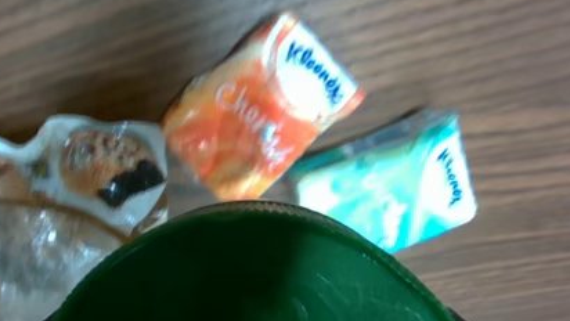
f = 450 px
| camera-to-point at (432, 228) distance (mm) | 212 |
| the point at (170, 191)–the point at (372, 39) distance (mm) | 117 |
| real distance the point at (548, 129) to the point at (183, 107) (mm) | 181 |
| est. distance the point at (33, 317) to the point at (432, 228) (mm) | 187 |
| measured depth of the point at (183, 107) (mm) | 181 |
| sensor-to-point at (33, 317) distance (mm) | 191 |
